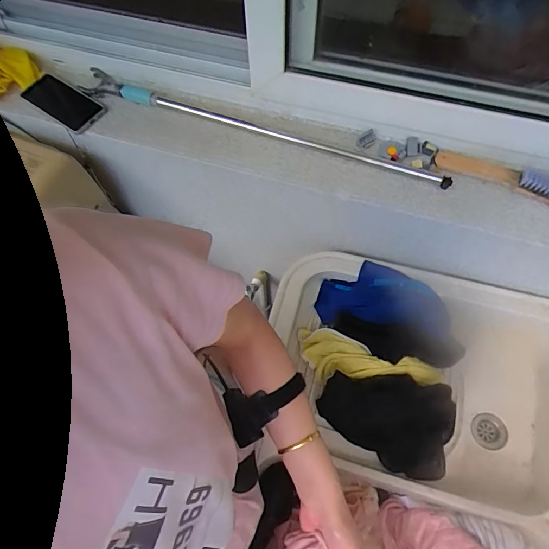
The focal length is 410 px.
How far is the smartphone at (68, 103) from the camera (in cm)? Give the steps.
Edge pixels: (31, 84), (95, 121)
True size across the line of sight ≈ 13.7 cm
Apparent size = √((95 − 31)² + (121 − 84)²) = 74 px
Depth = focal length × true size ÷ apparent size = 410 × 13.7 ÷ 74 = 75.9 cm
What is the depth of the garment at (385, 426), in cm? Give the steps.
Edge pixels: (316, 410), (455, 410)
True size across the line of sight ≈ 23.5 cm
Apparent size = 455 − 316 = 139 px
Depth = focal length × true size ÷ apparent size = 410 × 23.5 ÷ 139 = 69.3 cm
